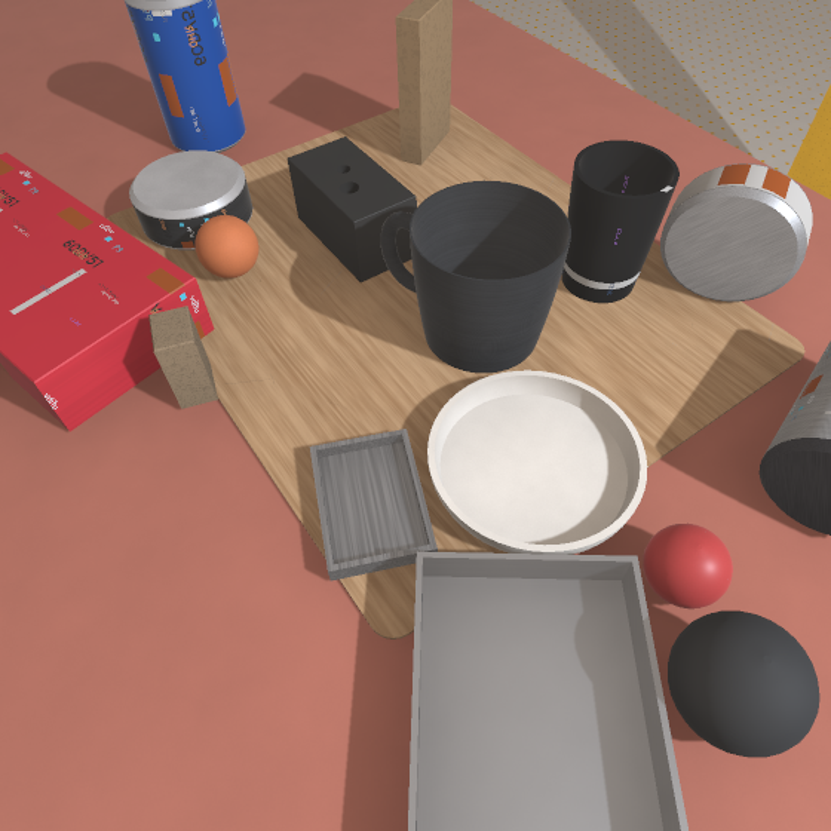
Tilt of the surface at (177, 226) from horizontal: 89°
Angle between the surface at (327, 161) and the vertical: 90°
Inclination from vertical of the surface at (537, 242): 5°
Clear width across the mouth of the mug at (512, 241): 8.9 centimetres
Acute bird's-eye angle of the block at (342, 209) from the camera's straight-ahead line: 33°
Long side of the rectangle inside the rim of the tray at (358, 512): 7.0 centimetres
